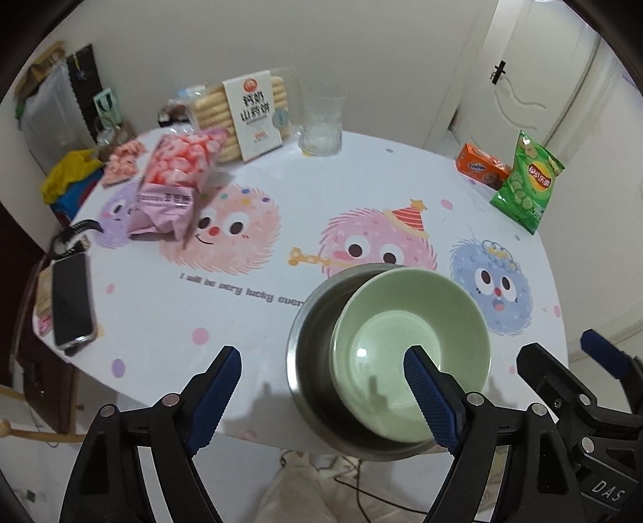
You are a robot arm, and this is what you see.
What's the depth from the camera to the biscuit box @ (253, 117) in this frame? 32.4 cm
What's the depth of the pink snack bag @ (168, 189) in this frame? 25.3 cm
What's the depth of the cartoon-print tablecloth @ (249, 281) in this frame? 28.1 cm
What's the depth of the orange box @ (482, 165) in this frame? 39.5 cm
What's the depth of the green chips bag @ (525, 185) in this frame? 33.5 cm
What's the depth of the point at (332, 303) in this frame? 23.4 cm
